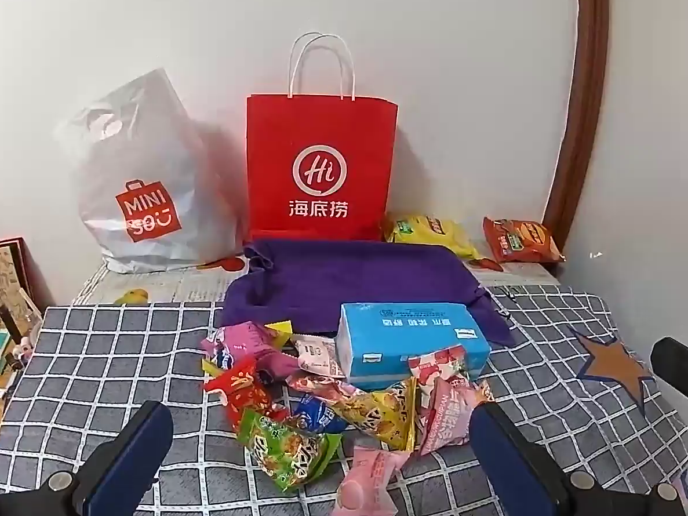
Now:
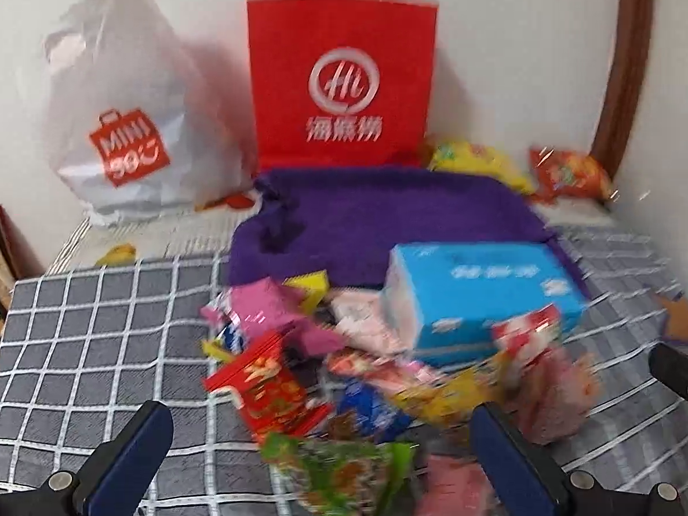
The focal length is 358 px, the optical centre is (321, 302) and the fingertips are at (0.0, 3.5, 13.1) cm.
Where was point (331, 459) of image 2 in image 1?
[282, 430]
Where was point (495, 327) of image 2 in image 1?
[411, 361]
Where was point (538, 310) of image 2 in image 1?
[445, 349]
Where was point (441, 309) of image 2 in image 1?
[369, 347]
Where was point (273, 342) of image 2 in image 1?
[251, 363]
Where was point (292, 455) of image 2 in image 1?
[257, 427]
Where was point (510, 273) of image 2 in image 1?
[428, 322]
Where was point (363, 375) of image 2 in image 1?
[313, 391]
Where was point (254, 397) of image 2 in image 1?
[235, 397]
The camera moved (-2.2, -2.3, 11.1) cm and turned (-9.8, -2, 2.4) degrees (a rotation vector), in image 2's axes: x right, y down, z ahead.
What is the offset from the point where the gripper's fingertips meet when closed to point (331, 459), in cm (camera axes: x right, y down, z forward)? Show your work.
Match in image 1: (282, 430)
Lens distortion: small
Without the rotation = (282, 430) rotated by (9.8, 2, -2.4) degrees = (300, 365)
Parallax in y = 365 - 459 = -94 px
Pixels from centre = 365 - 302 = 63 px
Depth = (focal length * move down - pixels from centre * move ahead) / parallax = (358 * (-2.3) - 63 * 11.1) / (-94) = (-823.4 - 699.3) / (-94) = -1522.7 / (-94) = 16.2 cm
Right of the camera: about 0.5 cm
Down from the camera: about 7.6 cm
From the fingertips = (right, down, depth) - fingertips = (0.5, 7.6, 16.2) - (0.0, 3.5, 13.1) = (0.5, 4.1, 3.1) cm
Between the fingers? no
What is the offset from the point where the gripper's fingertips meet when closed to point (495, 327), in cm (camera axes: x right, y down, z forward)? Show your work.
Match in image 1: (411, 361)
Lens distortion: too large to triangulate
Depth: about 23.2 cm
Right of the camera: about 12.4 cm
Down from the camera: about 1.8 cm
From the fingertips = (right, down, depth) - fingertips = (12.4, 1.8, 23.2) - (0.0, 3.5, 13.1) = (12.4, -1.7, 10.1) cm
Between the fingers? no
